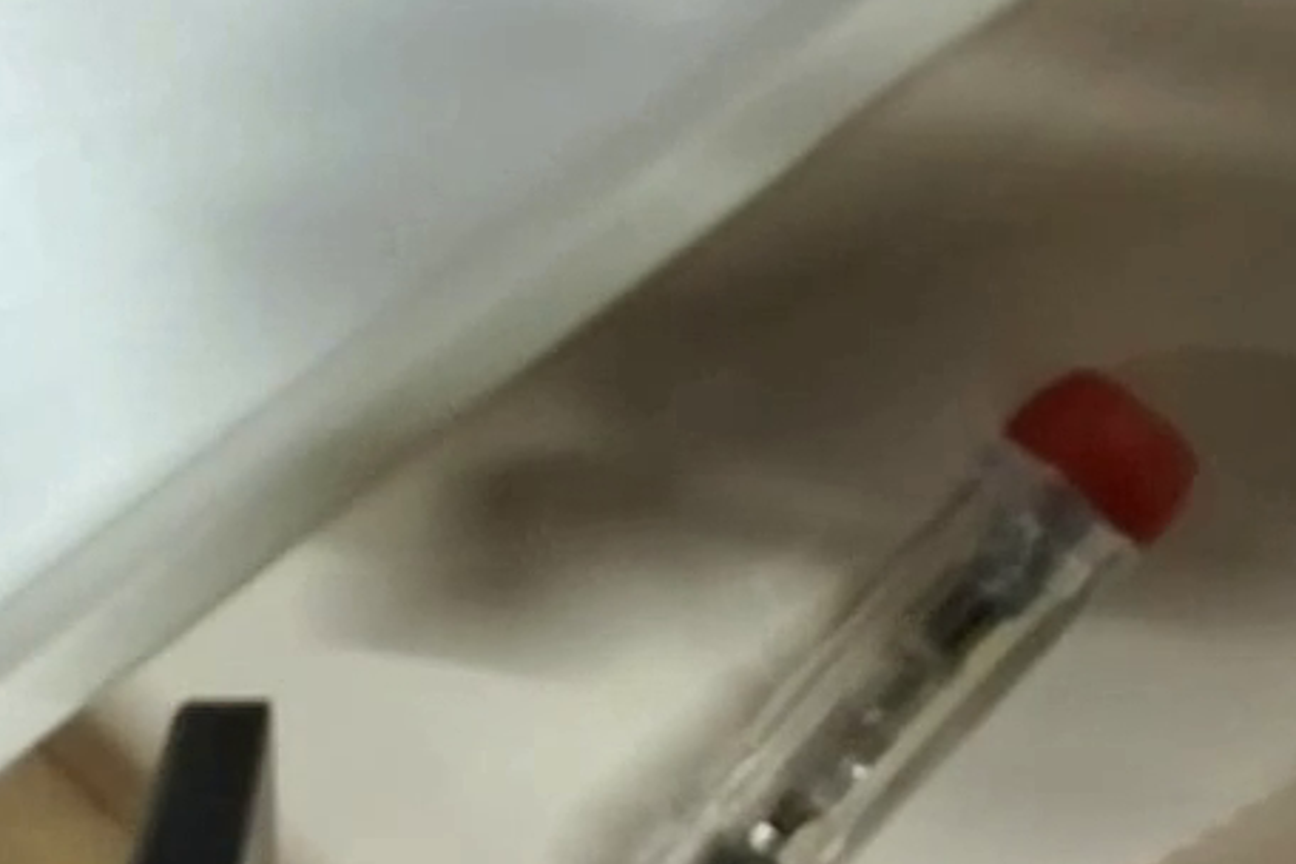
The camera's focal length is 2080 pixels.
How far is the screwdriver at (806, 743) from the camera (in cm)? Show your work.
Physical size ≈ 1.6 cm
Edge pixels: (759, 700), (887, 817)
Size in the image = √((887 - 759)² + (817 - 700)²) = 173 px
Distance = focal length × physical size / size in the image = 2080 × 1.6 / 173 = 19.2 cm
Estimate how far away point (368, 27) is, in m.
0.173
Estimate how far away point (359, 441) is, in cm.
16.5
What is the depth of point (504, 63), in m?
0.173
